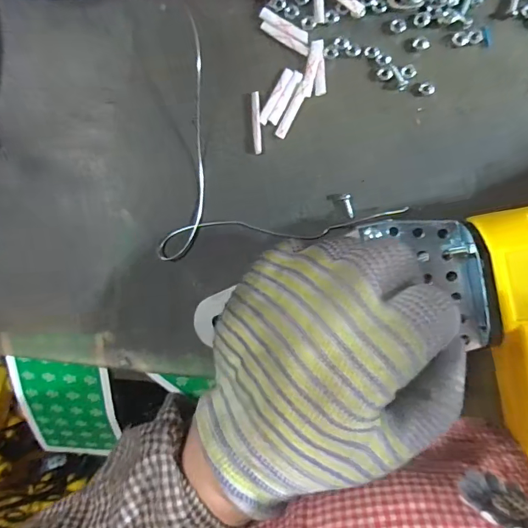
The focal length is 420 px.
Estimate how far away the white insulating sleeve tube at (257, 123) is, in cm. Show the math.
Opposite edges: (254, 91), (258, 155)
True size ≈ 3.3 cm
Apparent size = √((258 − 254)² + (155 − 91)²) = 64 px
Depth = focal length × true size / apparent size = 420 × 3.3 / 64 = 21.7 cm
